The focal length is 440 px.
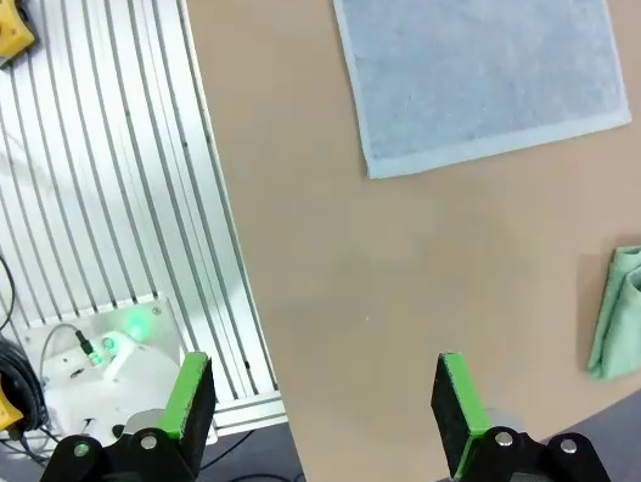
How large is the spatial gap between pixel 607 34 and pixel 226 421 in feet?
2.373

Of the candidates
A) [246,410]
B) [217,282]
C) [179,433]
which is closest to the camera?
[179,433]

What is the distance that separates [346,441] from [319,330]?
153mm

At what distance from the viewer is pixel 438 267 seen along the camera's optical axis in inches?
17.08

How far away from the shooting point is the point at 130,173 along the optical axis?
0.495 meters

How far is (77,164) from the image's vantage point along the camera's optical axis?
1.586 feet

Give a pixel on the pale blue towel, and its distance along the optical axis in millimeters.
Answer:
[476, 48], 382 millimeters

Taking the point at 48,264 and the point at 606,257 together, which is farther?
the point at 48,264

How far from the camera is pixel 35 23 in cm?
42.7

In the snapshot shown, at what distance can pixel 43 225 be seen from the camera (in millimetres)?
495

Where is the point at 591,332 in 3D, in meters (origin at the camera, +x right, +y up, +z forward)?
(0.359, -0.120, 0.495)

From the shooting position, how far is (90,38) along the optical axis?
1.462 ft

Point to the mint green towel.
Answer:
[634, 308]

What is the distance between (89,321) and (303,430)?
31.5cm

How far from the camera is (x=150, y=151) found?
49.2 centimetres

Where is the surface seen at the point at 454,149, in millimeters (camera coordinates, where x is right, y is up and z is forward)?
(129, 89, 404)

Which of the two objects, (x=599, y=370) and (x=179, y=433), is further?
(x=599, y=370)

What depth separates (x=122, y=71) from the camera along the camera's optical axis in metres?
0.462
